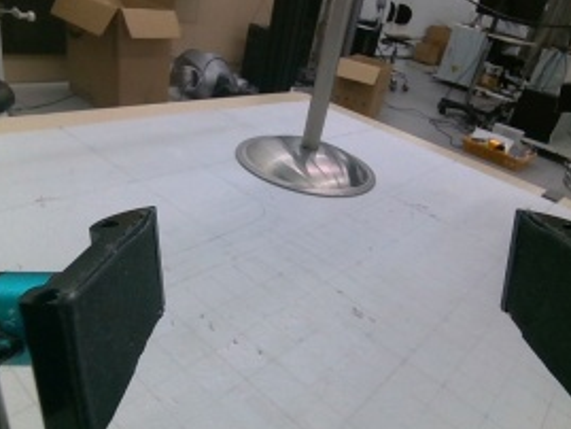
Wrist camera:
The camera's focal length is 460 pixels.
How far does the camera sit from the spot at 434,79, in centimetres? That's 458.3 centimetres.
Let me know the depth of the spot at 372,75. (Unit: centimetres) It's 291.1 centimetres away.
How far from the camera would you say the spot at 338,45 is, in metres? About 0.424 metres from the camera.
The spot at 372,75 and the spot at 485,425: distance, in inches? About 114.1 inches, straight-line.
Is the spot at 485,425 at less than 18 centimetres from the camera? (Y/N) N
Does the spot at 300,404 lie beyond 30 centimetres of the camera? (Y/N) N
